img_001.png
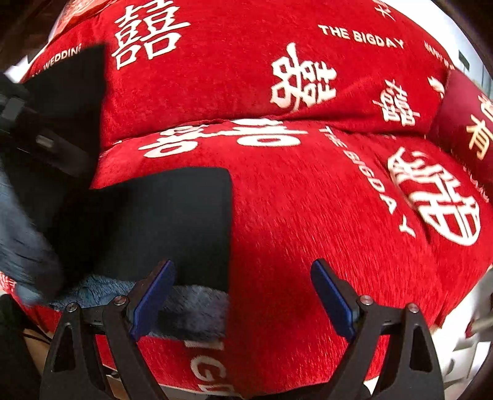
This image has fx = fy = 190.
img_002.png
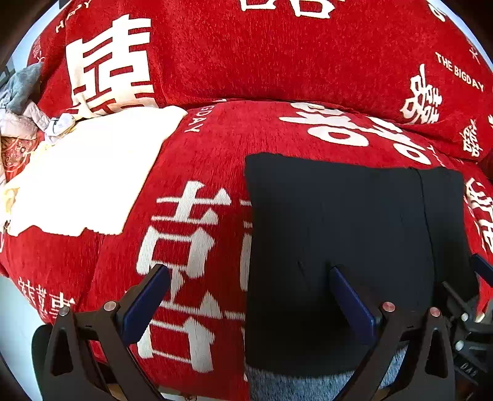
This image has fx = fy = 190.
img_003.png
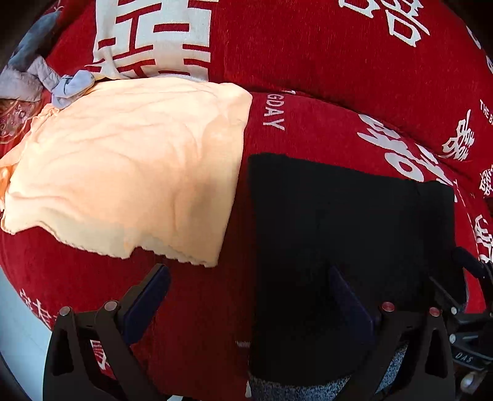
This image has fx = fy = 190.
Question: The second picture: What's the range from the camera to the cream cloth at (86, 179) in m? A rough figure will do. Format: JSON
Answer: {"result_m": 0.24}

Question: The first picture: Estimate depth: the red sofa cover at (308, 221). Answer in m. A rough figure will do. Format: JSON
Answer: {"result_m": 0.21}

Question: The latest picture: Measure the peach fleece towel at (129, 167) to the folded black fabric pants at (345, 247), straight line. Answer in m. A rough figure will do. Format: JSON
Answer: {"result_m": 0.24}

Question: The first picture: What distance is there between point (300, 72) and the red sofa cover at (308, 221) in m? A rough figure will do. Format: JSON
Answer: {"result_m": 0.39}

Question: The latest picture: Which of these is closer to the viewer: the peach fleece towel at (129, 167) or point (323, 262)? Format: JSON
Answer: {"result": "point (323, 262)"}

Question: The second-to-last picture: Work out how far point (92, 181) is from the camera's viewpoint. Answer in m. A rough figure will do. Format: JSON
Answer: {"result_m": 0.24}

